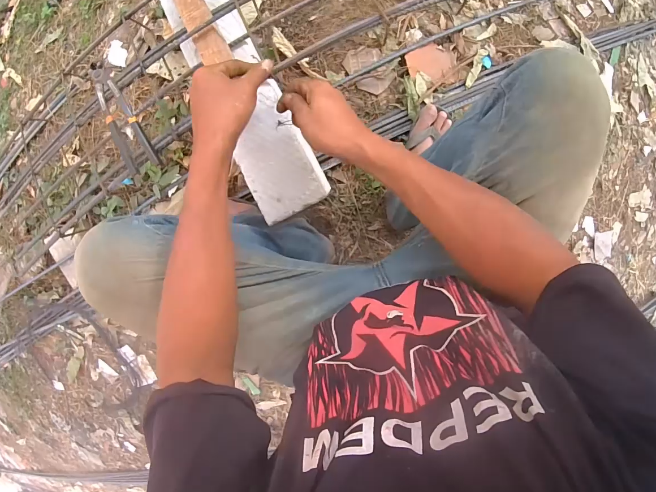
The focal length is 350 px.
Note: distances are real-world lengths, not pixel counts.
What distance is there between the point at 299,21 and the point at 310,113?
413mm

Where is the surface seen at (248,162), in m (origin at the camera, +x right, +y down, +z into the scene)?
(-0.116, -0.123, 0.492)

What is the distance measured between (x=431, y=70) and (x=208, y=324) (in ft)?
2.082

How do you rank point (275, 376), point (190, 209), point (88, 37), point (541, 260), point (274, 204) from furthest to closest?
1. point (88, 37)
2. point (274, 204)
3. point (275, 376)
4. point (190, 209)
5. point (541, 260)

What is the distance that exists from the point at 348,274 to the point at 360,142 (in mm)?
161

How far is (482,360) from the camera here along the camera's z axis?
0.754 feet

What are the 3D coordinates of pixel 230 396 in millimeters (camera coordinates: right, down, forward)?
(-86, 135, 282)

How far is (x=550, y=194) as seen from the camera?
0.294 m

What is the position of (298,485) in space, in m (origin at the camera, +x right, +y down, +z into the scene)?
(-0.018, 0.153, 0.183)

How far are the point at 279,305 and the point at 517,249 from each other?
0.849 ft

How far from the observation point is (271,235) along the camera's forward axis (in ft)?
1.833

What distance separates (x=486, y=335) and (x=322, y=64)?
1.969ft

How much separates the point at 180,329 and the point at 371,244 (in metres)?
0.490

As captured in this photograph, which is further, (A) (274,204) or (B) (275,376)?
(A) (274,204)

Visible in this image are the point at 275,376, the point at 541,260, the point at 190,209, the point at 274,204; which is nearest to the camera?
the point at 541,260

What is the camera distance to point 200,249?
30.8cm

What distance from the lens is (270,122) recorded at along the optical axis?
0.476 metres

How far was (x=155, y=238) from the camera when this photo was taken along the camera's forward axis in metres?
0.353

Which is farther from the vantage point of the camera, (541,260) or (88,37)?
(88,37)

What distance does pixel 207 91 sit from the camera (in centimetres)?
32.9

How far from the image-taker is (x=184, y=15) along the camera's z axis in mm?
388

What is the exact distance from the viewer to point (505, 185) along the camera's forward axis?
326mm

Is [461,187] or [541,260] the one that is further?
[461,187]
